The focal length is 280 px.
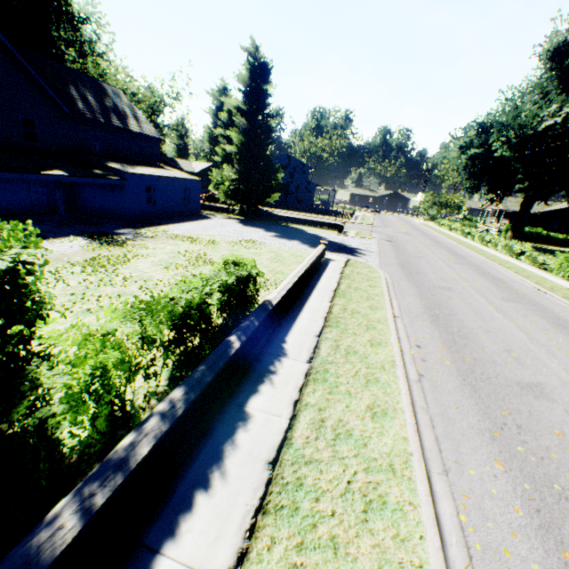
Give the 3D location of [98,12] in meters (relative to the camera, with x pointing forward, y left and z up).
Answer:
(29.50, 19.31, 28.16)

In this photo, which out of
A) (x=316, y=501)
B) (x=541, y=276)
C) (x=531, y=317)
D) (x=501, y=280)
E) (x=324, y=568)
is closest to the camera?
(x=324, y=568)

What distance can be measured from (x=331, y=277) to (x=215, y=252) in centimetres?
656

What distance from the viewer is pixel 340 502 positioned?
362cm

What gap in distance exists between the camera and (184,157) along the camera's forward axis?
242 ft

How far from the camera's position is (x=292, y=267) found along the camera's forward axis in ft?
47.5

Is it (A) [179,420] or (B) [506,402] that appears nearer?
(A) [179,420]

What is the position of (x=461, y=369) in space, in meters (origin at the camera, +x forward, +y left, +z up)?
(7.17, -4.47, -2.14)

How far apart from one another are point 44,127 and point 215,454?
25.3 metres

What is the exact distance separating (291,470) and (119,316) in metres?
3.38

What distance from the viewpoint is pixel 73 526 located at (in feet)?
8.12

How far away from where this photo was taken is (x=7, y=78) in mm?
16984

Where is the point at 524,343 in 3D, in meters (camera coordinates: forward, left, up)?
(9.05, -7.62, -1.88)

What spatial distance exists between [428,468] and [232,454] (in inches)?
118

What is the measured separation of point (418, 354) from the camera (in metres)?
7.65

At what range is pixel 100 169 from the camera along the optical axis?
2072 centimetres

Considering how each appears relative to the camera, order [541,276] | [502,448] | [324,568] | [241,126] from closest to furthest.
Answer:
1. [324,568]
2. [502,448]
3. [541,276]
4. [241,126]

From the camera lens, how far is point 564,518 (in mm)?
3873

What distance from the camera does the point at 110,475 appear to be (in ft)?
9.49

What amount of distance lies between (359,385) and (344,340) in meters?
1.86

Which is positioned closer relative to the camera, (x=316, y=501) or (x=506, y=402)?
(x=316, y=501)

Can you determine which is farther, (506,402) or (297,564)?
(506,402)

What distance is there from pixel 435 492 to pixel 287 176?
51169 millimetres
